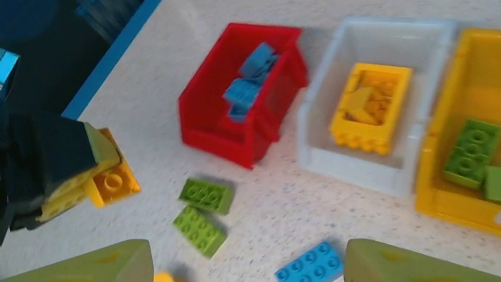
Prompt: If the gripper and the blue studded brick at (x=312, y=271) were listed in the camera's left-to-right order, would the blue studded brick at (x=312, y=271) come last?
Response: yes

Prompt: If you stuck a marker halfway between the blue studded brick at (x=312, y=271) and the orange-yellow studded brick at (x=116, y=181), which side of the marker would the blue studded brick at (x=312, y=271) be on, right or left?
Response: right

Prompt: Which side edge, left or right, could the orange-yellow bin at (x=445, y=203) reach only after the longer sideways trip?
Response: left

